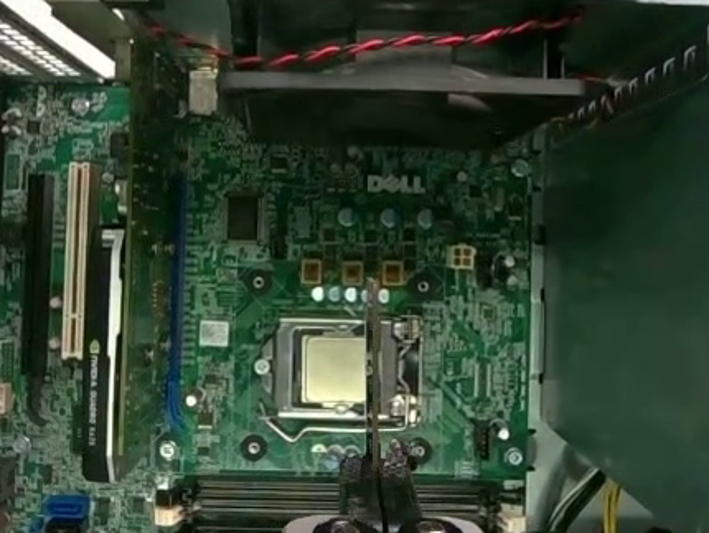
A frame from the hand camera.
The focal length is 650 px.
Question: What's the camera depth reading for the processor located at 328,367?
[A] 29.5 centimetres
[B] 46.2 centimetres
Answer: [A] 29.5 centimetres

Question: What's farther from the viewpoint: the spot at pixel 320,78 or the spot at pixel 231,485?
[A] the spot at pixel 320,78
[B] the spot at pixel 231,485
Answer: [B] the spot at pixel 231,485

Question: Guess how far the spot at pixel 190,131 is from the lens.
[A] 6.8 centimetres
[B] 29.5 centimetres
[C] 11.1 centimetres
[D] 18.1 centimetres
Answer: [B] 29.5 centimetres

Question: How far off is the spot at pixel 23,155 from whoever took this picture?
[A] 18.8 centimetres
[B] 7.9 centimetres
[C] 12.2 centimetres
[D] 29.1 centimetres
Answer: [D] 29.1 centimetres

